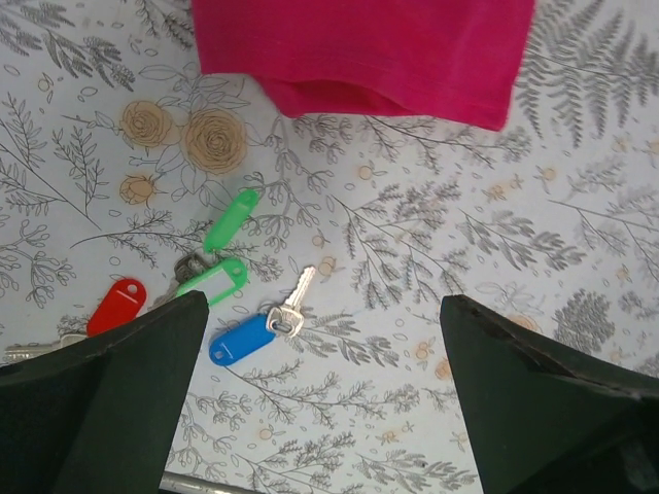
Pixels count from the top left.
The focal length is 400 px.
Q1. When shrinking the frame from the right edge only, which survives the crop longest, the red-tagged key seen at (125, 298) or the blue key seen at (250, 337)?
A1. the red-tagged key

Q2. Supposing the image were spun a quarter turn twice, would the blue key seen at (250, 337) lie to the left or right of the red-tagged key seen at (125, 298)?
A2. left

